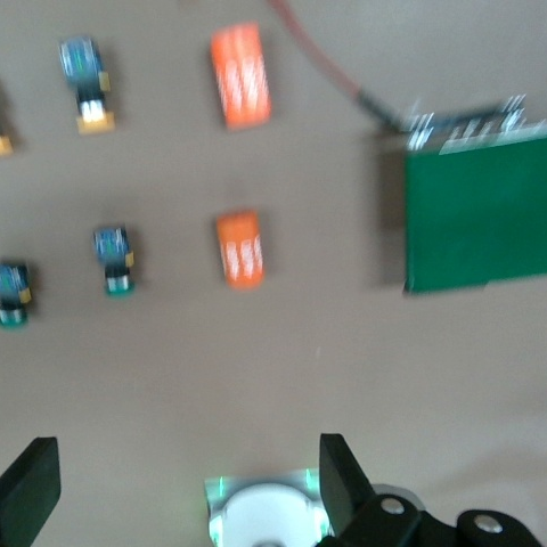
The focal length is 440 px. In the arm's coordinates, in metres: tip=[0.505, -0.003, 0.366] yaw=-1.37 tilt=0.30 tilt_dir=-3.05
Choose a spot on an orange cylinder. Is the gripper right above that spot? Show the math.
Orange cylinder: pixel (237, 57)
Where the gripper would land: (221, 210)
Gap right in the picture ~ 0.019 m
Gap up in the picture ~ 0.155 m
Picture right, in the arm's axes = (cos(yaw), sin(yaw)) = (cos(-1.37), sin(-1.37)) = (0.199, -0.980)
Picture up, in the arm's axes = (-sin(yaw), cos(yaw)) = (0.980, 0.199)
Move = gap right * picture right + gap up * picture up = 0.019 * (0.199, -0.980) + 0.155 * (0.980, 0.199) = (0.156, 0.012) m
New position = tip + move = (0.505, -0.003) + (0.156, 0.012) = (0.661, 0.009) m
Distance to move = sqrt(0.156**2 + 0.012**2) = 0.156 m
Lined up (within 0.02 m)? 0.156 >= 0.02, so no
